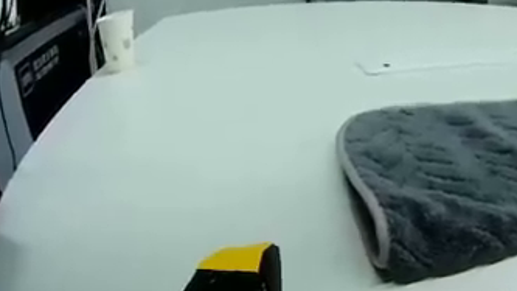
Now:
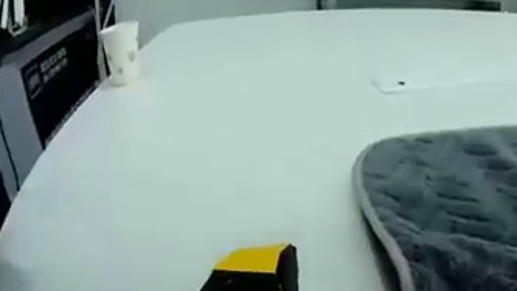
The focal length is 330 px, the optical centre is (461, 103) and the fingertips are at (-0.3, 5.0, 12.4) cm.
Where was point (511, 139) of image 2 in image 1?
[490, 112]
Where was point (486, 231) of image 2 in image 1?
[461, 189]
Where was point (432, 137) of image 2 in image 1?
[413, 110]
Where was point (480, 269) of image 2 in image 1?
[453, 221]
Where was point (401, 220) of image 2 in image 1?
[380, 178]
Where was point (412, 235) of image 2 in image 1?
[389, 189]
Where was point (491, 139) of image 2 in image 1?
[470, 112]
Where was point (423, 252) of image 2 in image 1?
[399, 203]
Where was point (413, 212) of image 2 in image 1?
[392, 173]
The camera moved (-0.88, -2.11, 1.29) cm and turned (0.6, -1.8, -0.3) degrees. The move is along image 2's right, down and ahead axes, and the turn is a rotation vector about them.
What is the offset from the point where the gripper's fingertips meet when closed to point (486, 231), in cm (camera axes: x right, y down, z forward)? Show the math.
Match in image 1: (461, 189)
Lens distortion: too large to triangulate
Depth ≈ 19.0 cm
Right of the camera ≈ 1.5 cm
Down from the camera ≈ 7.7 cm
Offset = (right, down, depth) - fingertips = (1.5, 7.7, 19.0) - (-0.3, 5.0, 12.4) = (1.8, 2.7, 6.6) cm
If I closed now, would that point be between the fingertips? no
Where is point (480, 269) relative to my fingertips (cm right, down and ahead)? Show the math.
Match in image 1: (453, 221)
Lens distortion: too large to triangulate
Depth ≈ 15.5 cm
Right of the camera ≈ 1.0 cm
Down from the camera ≈ 8.6 cm
Offset = (right, down, depth) - fingertips = (1.0, 8.6, 15.5) - (-0.3, 5.0, 12.4) = (1.3, 3.6, 3.1) cm
If I closed now, would that point be between the fingertips? no
